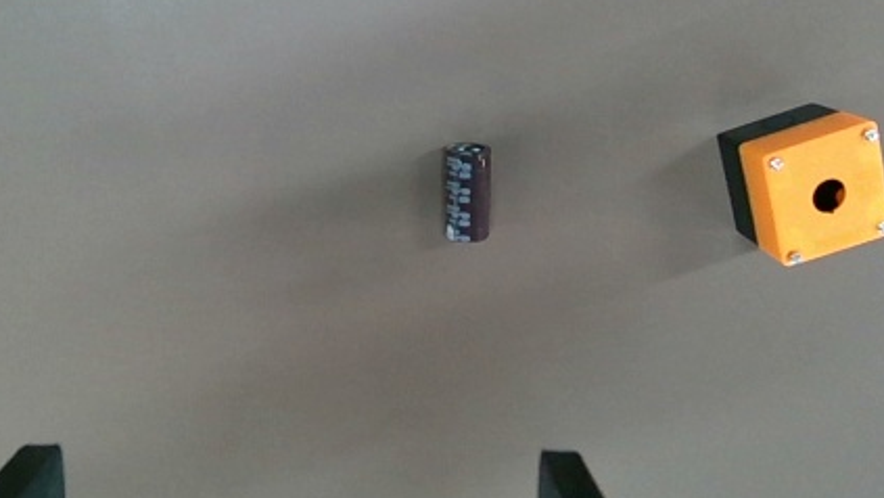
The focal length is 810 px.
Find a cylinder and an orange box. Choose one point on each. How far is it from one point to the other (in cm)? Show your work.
Cylinder: pixel (469, 193), depth ≈ 52.7 cm
Orange box: pixel (811, 189), depth ≈ 49.5 cm
Difference in the image plane ≈ 20.8 cm
Depth difference = 52.7 - 49.5 = 3.2 cm
Straight-line distance = √(difference in the image plane² + depth difference²) = √(20.8² + 3.2²) = 21.0 cm
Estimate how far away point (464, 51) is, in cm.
52.9
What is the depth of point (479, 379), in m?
0.595
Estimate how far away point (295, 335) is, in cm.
58.0
